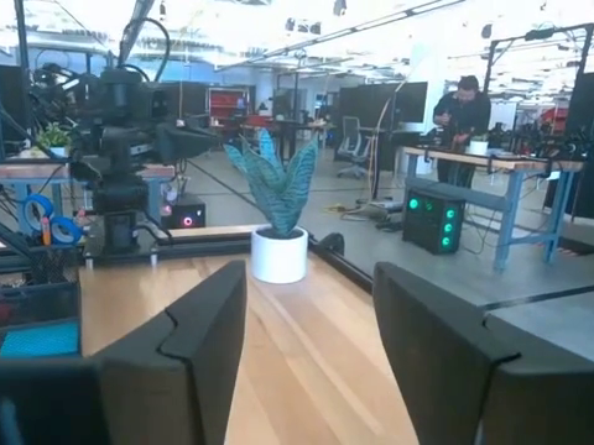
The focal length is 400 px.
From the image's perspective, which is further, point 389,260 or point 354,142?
point 354,142

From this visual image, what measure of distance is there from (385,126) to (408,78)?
64.2cm

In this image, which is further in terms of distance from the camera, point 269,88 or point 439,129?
point 269,88

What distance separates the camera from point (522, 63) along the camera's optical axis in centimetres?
400.5

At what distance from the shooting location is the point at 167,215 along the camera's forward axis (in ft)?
9.164

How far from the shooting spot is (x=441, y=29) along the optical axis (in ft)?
14.554

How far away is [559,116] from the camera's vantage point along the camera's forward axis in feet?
13.020

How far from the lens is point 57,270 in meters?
0.487

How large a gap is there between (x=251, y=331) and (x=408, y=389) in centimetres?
44.0

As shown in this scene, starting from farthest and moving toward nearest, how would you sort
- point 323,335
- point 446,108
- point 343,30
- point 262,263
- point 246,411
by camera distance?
point 343,30 > point 446,108 > point 262,263 > point 323,335 > point 246,411

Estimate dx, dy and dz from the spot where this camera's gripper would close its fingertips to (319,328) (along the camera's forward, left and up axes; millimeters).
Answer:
(423, -27, -120)

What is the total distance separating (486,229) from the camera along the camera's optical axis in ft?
11.951

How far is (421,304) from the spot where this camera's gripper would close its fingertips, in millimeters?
36

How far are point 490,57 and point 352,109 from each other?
1.492 metres

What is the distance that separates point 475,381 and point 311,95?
5.120 m

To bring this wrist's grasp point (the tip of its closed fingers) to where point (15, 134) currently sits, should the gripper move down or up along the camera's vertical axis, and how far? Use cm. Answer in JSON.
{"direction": "up", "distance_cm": 50.7}

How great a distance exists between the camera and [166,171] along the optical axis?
7.309ft

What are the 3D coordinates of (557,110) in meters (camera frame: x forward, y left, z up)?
(3.973, -2.469, 1.065)

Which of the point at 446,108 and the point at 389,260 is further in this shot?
the point at 446,108

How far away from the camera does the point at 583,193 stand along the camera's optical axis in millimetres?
4274

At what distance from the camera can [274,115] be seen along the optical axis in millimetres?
4898

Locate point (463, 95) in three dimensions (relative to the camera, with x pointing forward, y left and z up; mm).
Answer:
(3618, -1453, 1113)

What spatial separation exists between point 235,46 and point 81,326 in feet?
15.669

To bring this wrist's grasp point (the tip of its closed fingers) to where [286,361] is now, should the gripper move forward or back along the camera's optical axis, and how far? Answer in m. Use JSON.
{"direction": "forward", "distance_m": 0.343}

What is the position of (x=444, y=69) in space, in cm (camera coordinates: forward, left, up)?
(450.4, -161.2, 167.4)

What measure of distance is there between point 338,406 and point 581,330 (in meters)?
2.636

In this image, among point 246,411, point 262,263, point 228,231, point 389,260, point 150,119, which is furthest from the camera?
point 389,260
